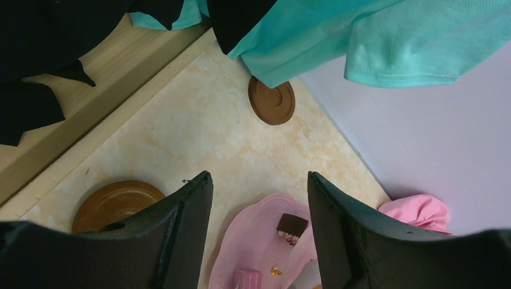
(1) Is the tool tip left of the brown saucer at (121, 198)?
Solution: no
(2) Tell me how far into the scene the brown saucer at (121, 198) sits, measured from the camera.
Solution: 307mm
